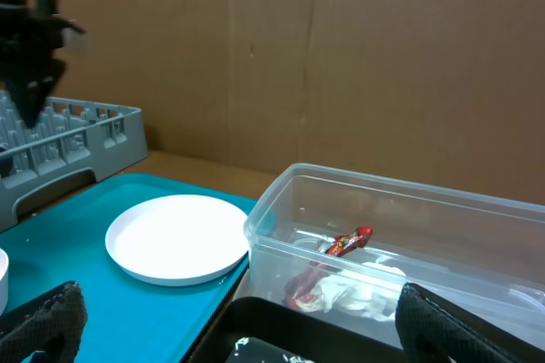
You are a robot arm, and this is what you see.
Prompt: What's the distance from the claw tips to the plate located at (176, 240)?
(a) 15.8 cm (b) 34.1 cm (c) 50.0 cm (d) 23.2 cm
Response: (b) 34.1 cm

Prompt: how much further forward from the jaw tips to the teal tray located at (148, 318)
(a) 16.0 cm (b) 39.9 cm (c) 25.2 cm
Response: (a) 16.0 cm

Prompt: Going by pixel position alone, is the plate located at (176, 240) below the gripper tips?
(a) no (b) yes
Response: (a) no

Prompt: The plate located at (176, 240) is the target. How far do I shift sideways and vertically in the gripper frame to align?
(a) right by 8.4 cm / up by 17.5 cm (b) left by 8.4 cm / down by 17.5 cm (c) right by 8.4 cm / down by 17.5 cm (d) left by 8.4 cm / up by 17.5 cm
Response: (b) left by 8.4 cm / down by 17.5 cm

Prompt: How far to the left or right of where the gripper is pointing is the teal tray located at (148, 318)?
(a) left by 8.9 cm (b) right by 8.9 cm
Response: (a) left by 8.9 cm

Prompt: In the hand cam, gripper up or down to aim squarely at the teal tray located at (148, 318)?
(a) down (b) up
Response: (a) down

